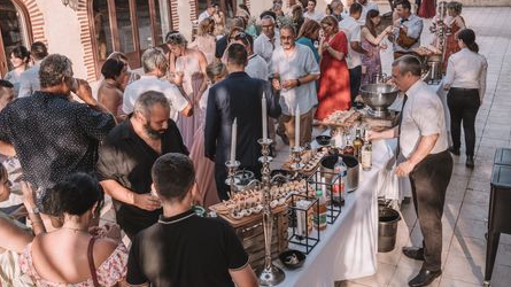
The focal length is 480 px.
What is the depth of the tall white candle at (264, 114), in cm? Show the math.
Opposite edges: (264, 94), (264, 141)
Real span ≈ 30.5 cm
Apparent span = 141 − 94 = 47 px
Distance = focal length × real span / apparent span = 480 × 30.5 / 47 = 311.5 cm
